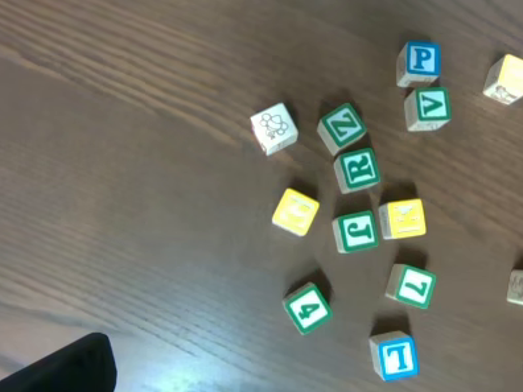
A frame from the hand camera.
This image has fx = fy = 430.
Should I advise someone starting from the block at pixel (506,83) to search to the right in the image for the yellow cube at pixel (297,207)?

no

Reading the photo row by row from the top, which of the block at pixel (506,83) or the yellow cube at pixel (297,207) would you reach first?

the block

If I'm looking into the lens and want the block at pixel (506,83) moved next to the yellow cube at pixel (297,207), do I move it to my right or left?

right

